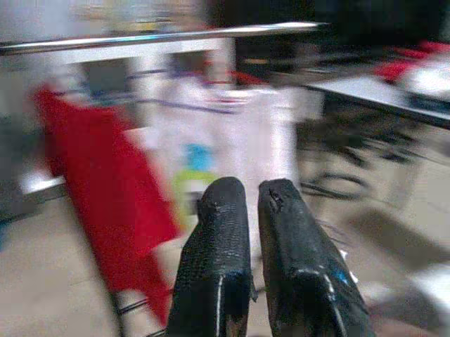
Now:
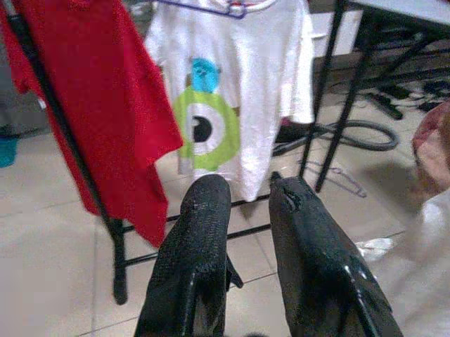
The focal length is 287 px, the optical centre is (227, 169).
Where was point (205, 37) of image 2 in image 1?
[197, 126]
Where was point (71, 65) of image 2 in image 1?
[88, 164]
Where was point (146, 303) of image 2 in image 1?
on the gripper
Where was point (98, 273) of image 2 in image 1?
out of view
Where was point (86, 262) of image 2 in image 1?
out of view
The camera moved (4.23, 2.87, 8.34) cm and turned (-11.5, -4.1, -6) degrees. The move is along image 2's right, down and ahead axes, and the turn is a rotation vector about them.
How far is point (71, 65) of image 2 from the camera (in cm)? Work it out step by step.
In image 1: (88, 164)
Lens distortion: small
Corrected for the turn = (88, 164) rotated by (11.5, 4.1, 6) degrees = (113, 93)
Disparity in x = 113 - 71 = 42 px
Pixels from centre = 113 - 227 = -114 px
Depth = (focal length · move right - pixels from centre · move ahead) / disparity = (287 · 4.23 - (-114) · 8.34) / 42 = (1214.01 - (-950.76)) / 42 = 2164.77 / 42 = 51.5 cm
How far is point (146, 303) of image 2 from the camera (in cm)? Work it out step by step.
In image 1: it moves with the camera, so can't triangulate
Depth ≈ 5.8 cm
